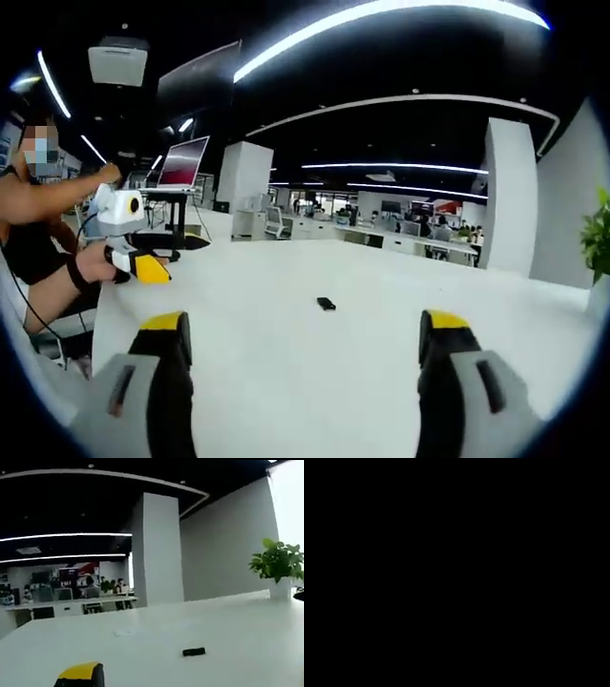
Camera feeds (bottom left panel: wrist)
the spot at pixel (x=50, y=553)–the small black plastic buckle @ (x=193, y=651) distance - 20.7 ft.
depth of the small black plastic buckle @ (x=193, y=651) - 1.0 ft.
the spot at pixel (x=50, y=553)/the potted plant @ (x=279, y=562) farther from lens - The spot at pixel (x=50, y=553).
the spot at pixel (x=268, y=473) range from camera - 6.7 ft.
